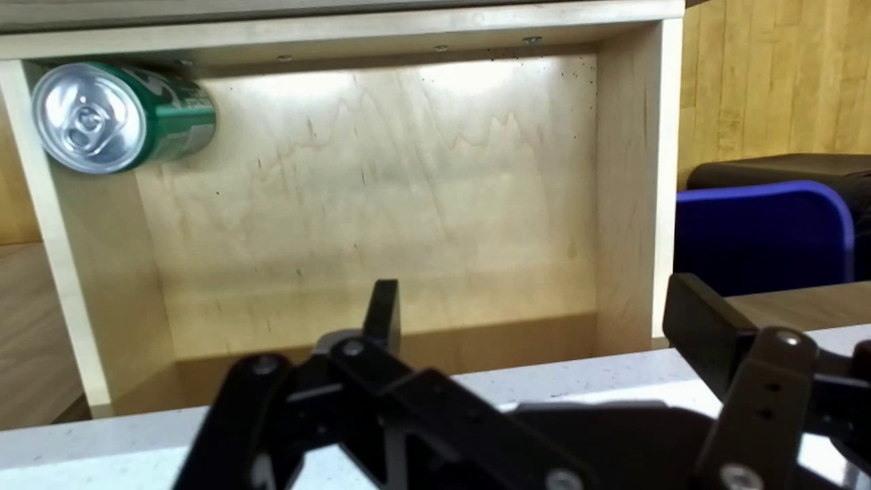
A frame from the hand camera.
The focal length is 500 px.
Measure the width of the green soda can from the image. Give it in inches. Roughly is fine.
~2 inches

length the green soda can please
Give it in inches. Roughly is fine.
~4 inches

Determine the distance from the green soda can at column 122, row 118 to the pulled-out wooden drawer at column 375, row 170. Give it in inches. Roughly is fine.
~7 inches

